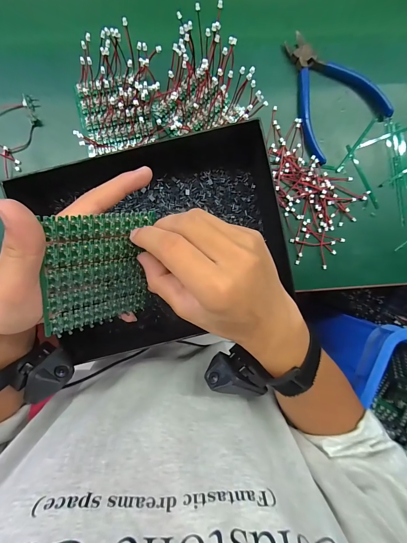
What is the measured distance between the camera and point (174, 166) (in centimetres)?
29.4

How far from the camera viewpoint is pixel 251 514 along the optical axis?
17.7cm

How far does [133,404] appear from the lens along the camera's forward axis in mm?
260

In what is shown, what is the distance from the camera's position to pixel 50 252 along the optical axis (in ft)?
0.563

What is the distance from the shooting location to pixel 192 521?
0.171 m

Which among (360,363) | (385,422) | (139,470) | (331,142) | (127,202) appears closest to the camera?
(139,470)

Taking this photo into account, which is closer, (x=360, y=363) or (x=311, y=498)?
(x=311, y=498)

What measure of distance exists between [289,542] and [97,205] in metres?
0.244

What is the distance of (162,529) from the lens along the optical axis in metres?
0.166

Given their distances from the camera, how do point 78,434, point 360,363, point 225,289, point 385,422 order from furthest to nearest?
point 385,422 > point 360,363 > point 78,434 > point 225,289

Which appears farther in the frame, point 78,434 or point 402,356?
point 402,356

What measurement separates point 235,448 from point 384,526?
0.114 m

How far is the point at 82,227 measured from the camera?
0.179m

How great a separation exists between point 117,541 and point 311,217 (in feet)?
1.131

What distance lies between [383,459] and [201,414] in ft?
0.551

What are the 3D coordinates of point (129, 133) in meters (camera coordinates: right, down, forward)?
(-0.086, -0.161, 0.317)

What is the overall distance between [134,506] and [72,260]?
0.164 meters

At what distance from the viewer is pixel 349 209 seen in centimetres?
34.6

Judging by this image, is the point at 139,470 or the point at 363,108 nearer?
the point at 139,470

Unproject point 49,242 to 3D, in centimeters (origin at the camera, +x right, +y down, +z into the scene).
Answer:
(-9.5, -1.8, 16.9)

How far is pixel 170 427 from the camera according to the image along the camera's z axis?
23.8 cm

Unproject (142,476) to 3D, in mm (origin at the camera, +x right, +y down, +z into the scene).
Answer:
(-44, 145, 194)

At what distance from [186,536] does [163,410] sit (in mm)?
97
